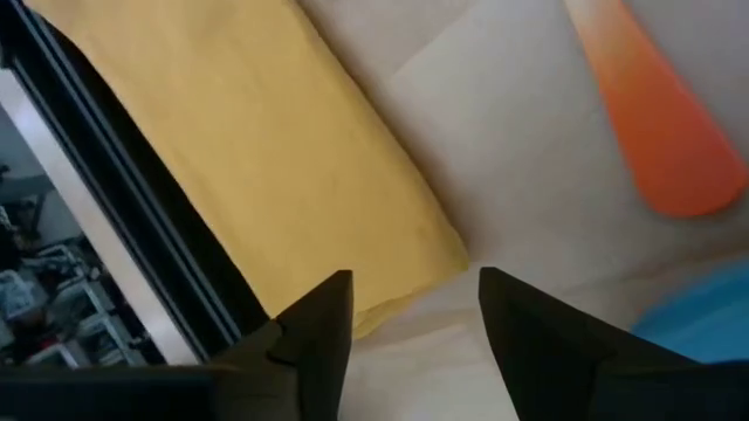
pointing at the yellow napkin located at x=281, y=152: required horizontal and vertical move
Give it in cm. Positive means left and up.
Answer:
+5.1, +2.5
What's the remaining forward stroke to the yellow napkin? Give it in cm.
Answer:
6.2
